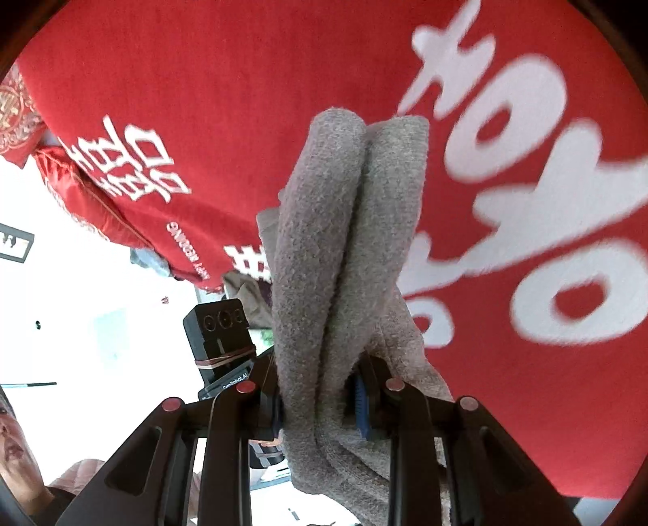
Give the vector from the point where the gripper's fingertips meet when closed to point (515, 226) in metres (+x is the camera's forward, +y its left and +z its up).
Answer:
(0.018, -0.148, 0.073)

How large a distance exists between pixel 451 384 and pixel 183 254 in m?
0.805

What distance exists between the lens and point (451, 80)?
16.3 cm

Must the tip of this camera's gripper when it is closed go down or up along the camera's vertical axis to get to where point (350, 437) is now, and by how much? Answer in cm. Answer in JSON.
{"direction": "down", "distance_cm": 3.3}

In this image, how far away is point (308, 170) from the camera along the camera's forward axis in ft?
0.210

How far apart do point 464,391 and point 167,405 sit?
0.943 feet

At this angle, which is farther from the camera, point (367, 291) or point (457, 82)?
point (457, 82)

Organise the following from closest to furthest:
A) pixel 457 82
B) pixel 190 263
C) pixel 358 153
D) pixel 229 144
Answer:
pixel 358 153
pixel 457 82
pixel 229 144
pixel 190 263

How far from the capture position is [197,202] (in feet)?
1.498

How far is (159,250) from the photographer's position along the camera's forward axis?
708mm

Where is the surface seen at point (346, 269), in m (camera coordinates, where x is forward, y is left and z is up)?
(0.075, -0.007, 0.001)

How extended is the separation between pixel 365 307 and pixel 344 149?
47mm

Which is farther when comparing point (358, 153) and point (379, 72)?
point (379, 72)

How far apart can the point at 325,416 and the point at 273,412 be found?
0.025 m

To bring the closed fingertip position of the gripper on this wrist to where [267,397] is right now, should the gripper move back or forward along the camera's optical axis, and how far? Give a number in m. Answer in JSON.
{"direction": "back", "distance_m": 0.053}

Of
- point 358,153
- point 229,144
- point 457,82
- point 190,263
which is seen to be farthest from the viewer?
point 190,263

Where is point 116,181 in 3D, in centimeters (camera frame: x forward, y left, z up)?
(35.0, 41.1, 18.5)

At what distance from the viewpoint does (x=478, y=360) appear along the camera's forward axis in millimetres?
209

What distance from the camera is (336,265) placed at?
0.239 feet

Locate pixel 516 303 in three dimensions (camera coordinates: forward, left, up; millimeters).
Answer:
(161, -161, -25)

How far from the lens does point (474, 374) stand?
21.5 cm

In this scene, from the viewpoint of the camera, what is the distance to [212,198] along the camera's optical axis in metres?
0.442

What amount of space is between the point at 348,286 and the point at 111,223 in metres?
0.684

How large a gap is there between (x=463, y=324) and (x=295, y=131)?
0.308m

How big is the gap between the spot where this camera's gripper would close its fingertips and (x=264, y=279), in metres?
0.791

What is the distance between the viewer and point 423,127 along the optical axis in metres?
0.061
